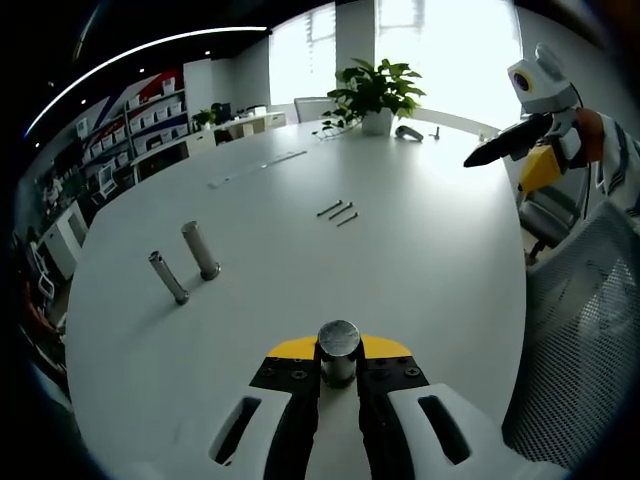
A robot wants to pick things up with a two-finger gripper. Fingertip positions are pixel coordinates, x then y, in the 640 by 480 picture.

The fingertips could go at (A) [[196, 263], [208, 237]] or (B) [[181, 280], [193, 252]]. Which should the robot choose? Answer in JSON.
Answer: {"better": "A", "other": "finger_hits_object"}

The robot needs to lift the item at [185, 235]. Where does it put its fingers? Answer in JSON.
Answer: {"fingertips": [[192, 262], [205, 238]]}

